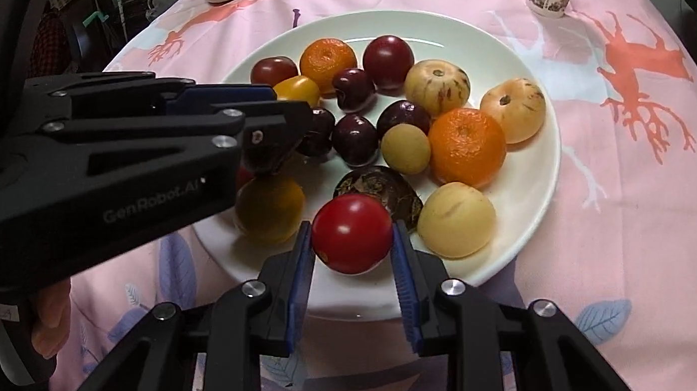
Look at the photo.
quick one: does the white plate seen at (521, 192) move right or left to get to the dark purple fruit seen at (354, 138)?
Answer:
left
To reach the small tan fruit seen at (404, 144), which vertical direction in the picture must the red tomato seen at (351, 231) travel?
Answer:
up
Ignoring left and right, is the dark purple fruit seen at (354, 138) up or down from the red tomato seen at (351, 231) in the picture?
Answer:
up
